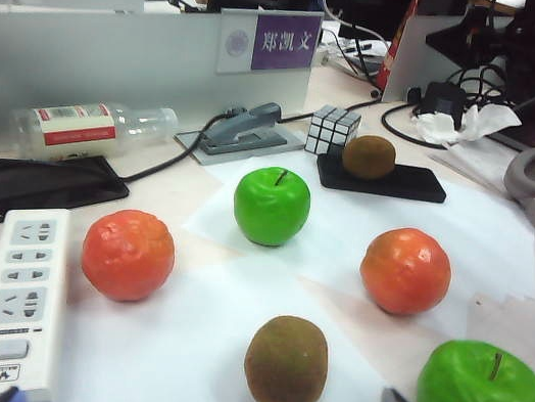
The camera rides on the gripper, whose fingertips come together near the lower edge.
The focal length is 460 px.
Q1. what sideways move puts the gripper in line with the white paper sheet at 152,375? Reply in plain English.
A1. Maybe 6.2 centimetres left.

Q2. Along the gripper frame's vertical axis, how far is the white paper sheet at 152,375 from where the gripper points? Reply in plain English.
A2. The up/down move of the end effector in its own frame that lines it up with the white paper sheet at 152,375 is 19.4 centimetres down.

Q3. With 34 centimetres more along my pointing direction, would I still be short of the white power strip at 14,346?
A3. No

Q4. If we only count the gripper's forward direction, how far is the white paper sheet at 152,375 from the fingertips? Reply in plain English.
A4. Around 17.5 centimetres to go.

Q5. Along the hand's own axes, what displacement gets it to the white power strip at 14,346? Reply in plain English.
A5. Using the gripper's own axes, the move from the fingertips to the white power strip at 14,346 is 14.4 centimetres left, 14.7 centimetres down and 15.7 centimetres forward.

